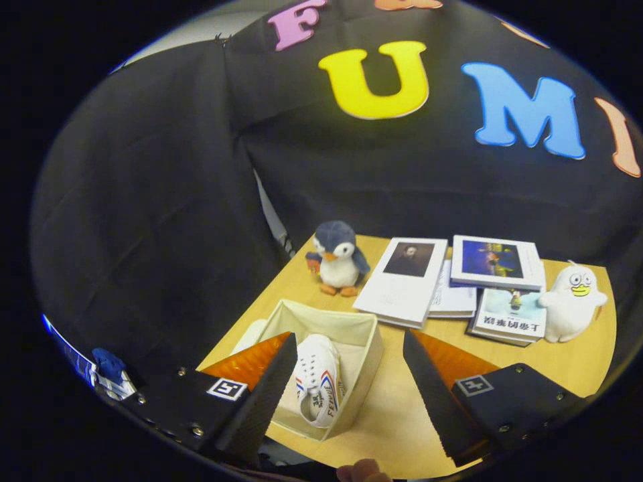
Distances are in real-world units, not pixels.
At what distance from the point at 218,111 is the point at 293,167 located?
51.8cm

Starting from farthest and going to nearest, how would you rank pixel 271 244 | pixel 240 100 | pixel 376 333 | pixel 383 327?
pixel 271 244
pixel 240 100
pixel 383 327
pixel 376 333

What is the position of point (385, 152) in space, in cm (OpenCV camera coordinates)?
(19.2, -32.1, 62.0)

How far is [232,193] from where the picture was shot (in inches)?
37.79

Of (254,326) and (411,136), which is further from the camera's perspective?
(254,326)

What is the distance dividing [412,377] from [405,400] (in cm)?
6.1

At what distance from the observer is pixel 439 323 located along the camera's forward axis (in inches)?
16.71

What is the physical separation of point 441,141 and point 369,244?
47.9 centimetres

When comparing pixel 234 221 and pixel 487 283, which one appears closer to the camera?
pixel 487 283

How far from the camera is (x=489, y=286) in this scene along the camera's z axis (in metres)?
0.374

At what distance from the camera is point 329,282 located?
0.590 metres

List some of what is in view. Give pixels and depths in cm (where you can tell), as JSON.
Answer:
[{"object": "wooden table", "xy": [383, 415]}, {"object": "white duck plush", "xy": [571, 302]}, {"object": "open cream storage box", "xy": [368, 349], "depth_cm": 28.1}, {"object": "penguin plush", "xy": [336, 258], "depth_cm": 51.9}, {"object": "white shoe", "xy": [317, 381]}]

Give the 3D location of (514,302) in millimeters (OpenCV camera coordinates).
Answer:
(406, 148, 315)

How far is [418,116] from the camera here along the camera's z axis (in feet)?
1.566

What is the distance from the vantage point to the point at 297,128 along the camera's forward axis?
740mm

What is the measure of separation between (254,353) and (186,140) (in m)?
0.984

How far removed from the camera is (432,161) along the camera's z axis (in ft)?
1.788

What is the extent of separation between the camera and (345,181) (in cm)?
78.1
